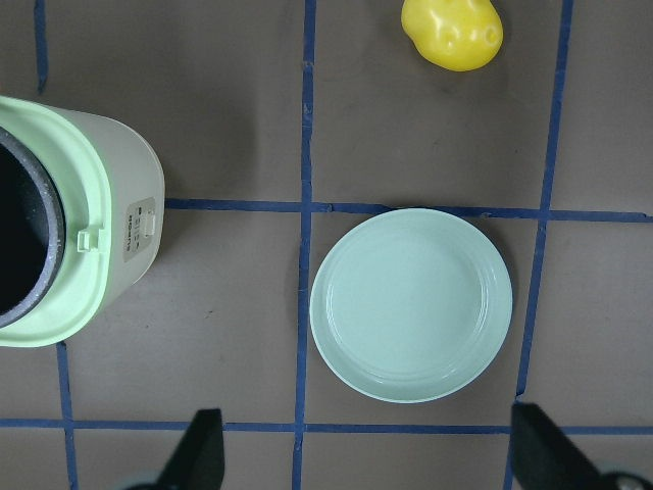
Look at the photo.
Input: Work out how far the small printed label is from the camera's viewpoint. A rough figure will do. (Use "missing" if it's out of view.)
Output: 36 cm
